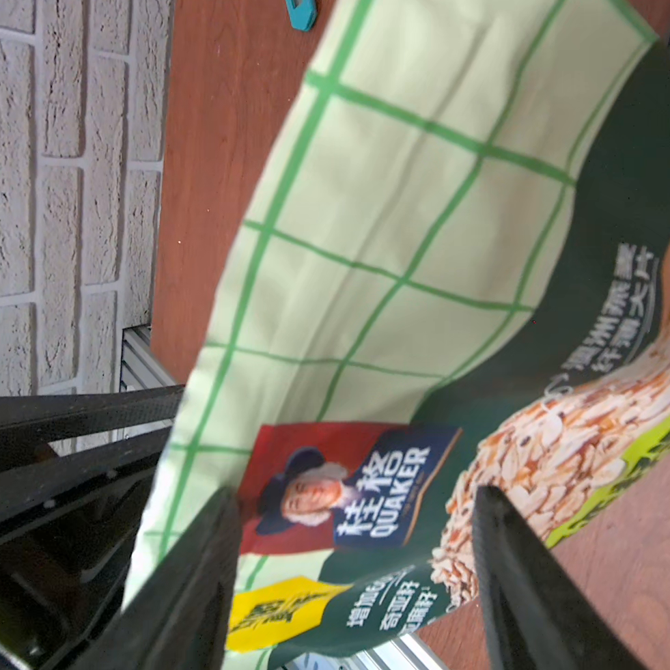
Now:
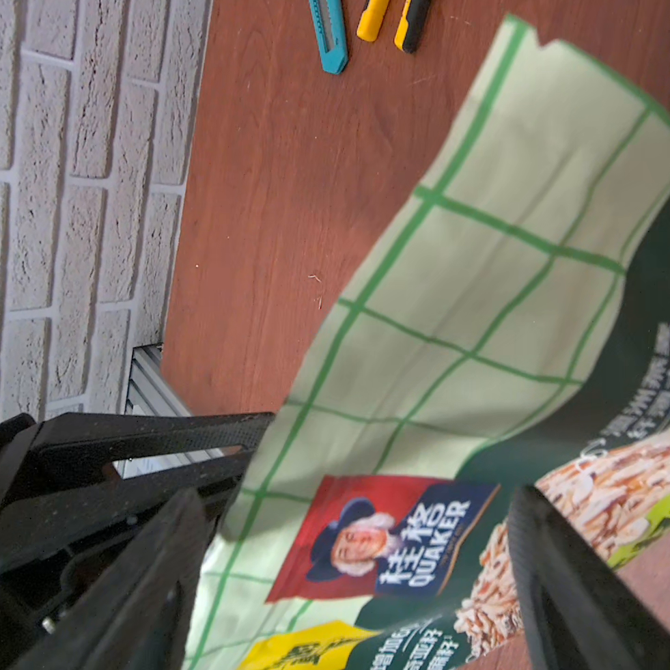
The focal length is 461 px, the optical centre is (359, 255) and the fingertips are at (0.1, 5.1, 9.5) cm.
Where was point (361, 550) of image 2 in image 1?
[314, 501]
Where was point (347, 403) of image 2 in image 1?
[274, 343]
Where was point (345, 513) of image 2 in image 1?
[292, 463]
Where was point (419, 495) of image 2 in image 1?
[372, 442]
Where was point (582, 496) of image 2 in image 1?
[552, 438]
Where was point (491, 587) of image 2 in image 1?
[461, 534]
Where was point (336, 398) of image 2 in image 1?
[261, 337]
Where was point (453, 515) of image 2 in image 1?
[413, 463]
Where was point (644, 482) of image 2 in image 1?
[617, 421]
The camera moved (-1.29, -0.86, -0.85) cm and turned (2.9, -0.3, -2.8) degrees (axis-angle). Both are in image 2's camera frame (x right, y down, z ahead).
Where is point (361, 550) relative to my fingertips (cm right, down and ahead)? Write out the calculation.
Same point in image 1: (314, 501)
Lens distortion: small
Corrected for the turn = (314, 501) rotated by (-2.9, 0.3, 2.8) degrees = (302, 529)
Disparity in x = 302 - 361 = -59 px
Pixels from centre = 302 - 359 = -57 px
Depth = (focal length × move right - pixels from centre × move ahead) / disparity = (461 × (-1.29) - (-57) × (-0.85)) / (-59) = (-594.69 - 48.45) / (-59) = -643.14 / (-59) = 10.9 cm
Right of the camera ≈ 0.0 cm
Down from the camera ≈ 6.5 cm
Offset = (right, down, depth) - fingertips = (0.0, 6.5, 10.9) - (0.1, 5.1, 9.5) = (-0.1, 1.4, 1.4) cm
Would the fingertips close on that exact spot? no
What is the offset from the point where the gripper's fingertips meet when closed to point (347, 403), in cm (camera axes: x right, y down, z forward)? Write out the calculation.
Same point in image 1: (274, 343)
Lens distortion: small
Corrected for the turn = (274, 343) rotated by (-2.9, 0.3, 2.8) degrees = (271, 363)
Disparity in x = 271 - 347 = -76 px
Pixels from centre = 271 - 359 = -88 px
Depth = (focal length × move right - pixels from centre × move ahead) / disparity = (461 × (-1.29) - (-88) × (-0.85)) / (-76) = (-594.69 - 74.8) / (-76) = -669.49 / (-76) = 8.8 cm
Right of the camera = (x - centre x) × depth / focal length = (347 - 359) × 8.8 / 461 = -0.2 cm
Down from the camera = (y - centre y) × depth / focal length = (403 - 255) × 8.8 / 461 = 2.8 cm
Offset = (right, down, depth) - fingertips = (-0.2, 2.8, 8.8) - (0.1, 5.1, 9.5) = (-0.3, -2.3, -0.7) cm
Would the fingertips close on that exact spot? no
